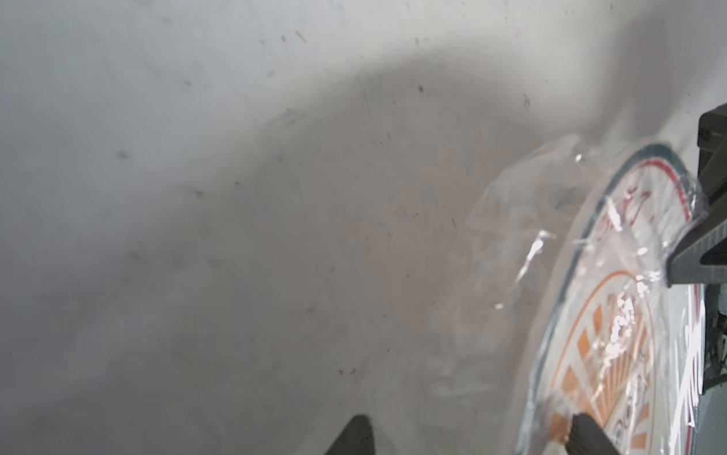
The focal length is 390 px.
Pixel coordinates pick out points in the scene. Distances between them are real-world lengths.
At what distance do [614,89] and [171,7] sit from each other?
7.43 inches

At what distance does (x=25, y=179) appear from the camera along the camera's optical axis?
0.07m

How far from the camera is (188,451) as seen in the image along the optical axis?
9.7 centimetres

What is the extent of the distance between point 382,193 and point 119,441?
0.07 m

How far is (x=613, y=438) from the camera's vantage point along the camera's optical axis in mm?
115

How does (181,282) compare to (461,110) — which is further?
(461,110)

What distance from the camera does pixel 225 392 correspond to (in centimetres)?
10.0

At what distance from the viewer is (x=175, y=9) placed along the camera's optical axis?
8.0cm

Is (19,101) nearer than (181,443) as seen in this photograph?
Yes

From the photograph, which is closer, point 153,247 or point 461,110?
point 153,247

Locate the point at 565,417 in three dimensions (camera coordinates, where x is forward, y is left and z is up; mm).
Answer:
(91, -49, -43)

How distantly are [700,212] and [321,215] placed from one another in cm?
15.0

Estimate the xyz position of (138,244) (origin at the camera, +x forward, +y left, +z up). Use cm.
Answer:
(8.5, 4.2, -0.3)

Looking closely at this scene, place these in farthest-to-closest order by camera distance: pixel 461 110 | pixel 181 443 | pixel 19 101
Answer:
pixel 461 110, pixel 181 443, pixel 19 101

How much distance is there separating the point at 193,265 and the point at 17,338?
0.089ft

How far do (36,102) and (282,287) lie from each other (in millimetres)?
56

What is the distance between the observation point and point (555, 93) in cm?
14.5

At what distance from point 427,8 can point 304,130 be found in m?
0.05

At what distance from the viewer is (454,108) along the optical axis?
0.12m

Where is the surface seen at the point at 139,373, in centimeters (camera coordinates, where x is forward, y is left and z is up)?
(8.9, 4.3, -2.7)

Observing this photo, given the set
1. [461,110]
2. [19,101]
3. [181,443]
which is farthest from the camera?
[461,110]

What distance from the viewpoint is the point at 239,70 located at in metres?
0.09

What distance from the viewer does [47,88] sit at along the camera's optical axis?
0.242 feet
